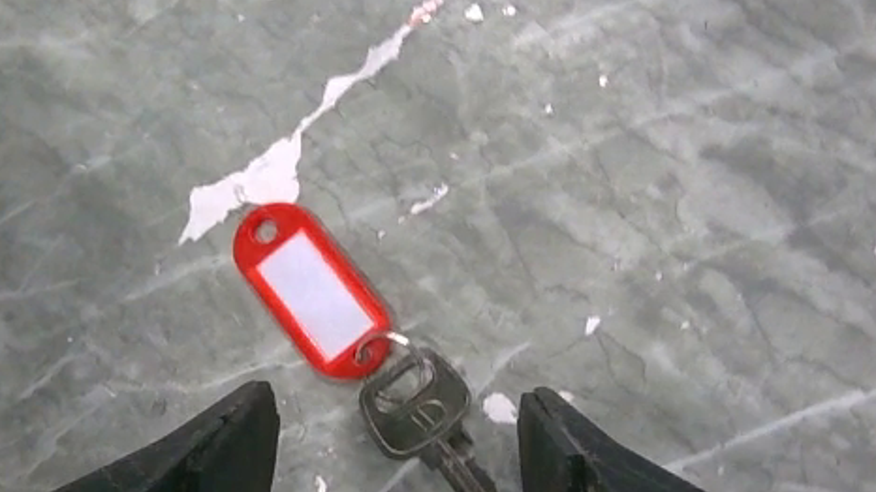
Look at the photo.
Prompt: If the image were rotated a full 360 degrees, which side would the red oblong fob be on, right or left?
Response: left

Prompt: Is the red oblong fob closest to the left or right edge of the photo?
Response: left

